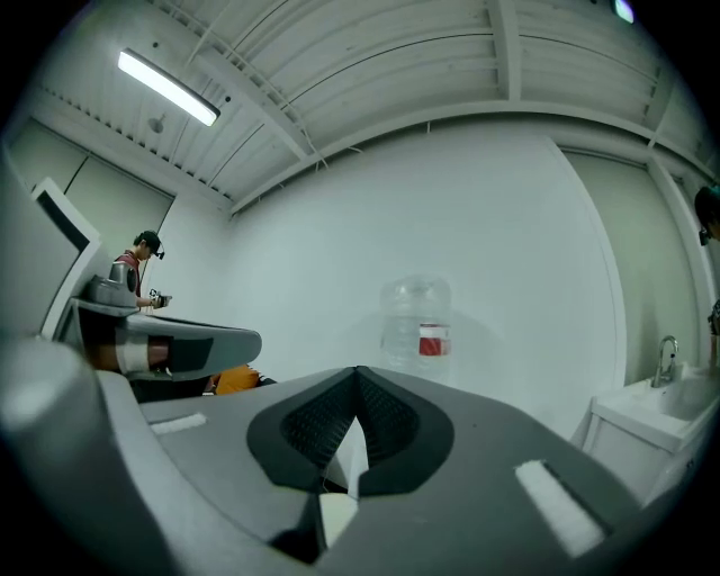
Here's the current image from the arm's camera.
**Question:** Checking: how far is the surface at column 376, row 180 from my camera right now? I need it in metres. Just the number.
**Answer:** 1.26

**Question:** depth check: the surface at column 307, row 179 beyond the surface at column 354, row 313? (Y/N)
**Answer:** Y

**Question:** Tell me whether the surface at column 252, row 219 is closer to the camera than the surface at column 340, row 255. (Y/N)
**Answer:** N

